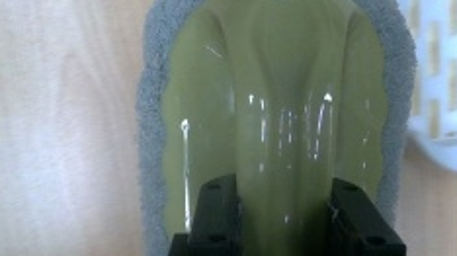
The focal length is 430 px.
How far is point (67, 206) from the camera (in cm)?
18.5
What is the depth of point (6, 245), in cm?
18.6
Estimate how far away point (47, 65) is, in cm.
17.1
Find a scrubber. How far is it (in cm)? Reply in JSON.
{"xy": [278, 79], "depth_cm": 8.0}
